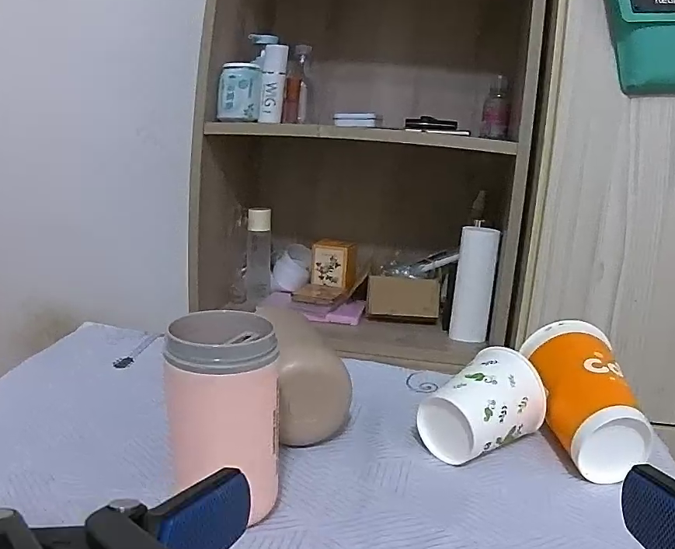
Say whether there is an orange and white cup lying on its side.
Yes, there is.
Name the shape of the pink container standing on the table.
Cylindrical
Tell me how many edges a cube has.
A cube has 12 edges.
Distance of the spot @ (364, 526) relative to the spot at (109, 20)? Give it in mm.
Approx. 1278 millimeters.
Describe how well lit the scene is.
Fairly evenly lit
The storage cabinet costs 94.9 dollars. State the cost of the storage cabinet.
The storage cabinet costs 94.9 dollars.
